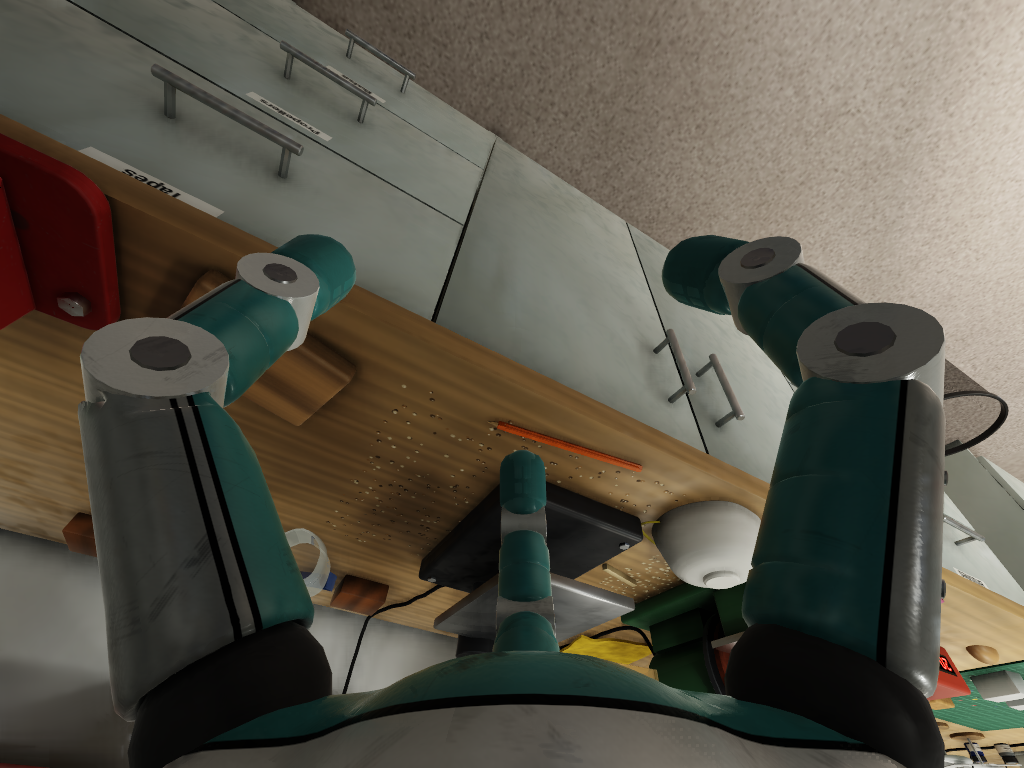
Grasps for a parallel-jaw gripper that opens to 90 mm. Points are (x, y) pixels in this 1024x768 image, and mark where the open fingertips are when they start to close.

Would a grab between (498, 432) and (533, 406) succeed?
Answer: No

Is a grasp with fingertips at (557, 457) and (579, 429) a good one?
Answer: Yes

